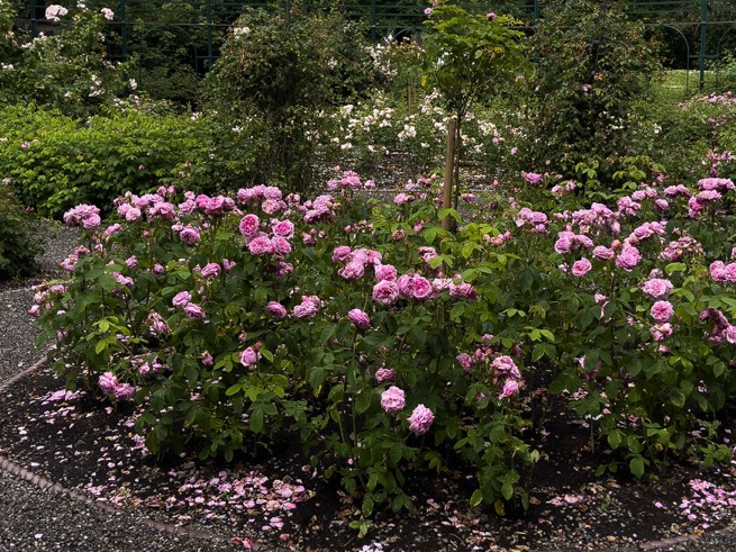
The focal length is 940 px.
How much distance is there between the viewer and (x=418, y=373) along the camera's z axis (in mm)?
2794

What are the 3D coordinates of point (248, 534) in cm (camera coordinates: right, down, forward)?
(-35, 76, 288)

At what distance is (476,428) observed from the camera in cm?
285

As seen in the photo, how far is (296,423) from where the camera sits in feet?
10.8

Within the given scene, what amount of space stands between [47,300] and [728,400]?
269cm

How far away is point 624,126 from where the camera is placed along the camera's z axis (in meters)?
6.91

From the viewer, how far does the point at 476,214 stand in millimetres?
4288

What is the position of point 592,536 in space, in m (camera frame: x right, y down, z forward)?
(0.67, 0.77, 2.81)

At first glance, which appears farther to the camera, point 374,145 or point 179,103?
point 179,103

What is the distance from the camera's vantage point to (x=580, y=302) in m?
3.04

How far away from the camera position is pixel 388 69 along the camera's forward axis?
12.0 m

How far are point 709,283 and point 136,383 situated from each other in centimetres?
209

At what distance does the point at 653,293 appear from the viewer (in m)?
2.89

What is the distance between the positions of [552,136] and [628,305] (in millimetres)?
4096

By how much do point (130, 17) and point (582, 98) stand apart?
1284 cm

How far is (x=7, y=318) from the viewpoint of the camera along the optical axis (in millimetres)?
5313

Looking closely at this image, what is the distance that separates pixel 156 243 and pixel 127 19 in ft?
43.1

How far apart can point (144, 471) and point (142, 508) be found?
26cm

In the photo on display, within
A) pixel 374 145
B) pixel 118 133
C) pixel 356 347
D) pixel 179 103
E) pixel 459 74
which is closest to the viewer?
pixel 356 347

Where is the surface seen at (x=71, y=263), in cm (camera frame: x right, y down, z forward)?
(-118, -5, 384)

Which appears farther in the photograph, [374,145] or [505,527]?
[374,145]

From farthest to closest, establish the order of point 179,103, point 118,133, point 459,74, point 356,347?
point 179,103
point 118,133
point 459,74
point 356,347

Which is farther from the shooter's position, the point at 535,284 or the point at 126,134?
the point at 126,134
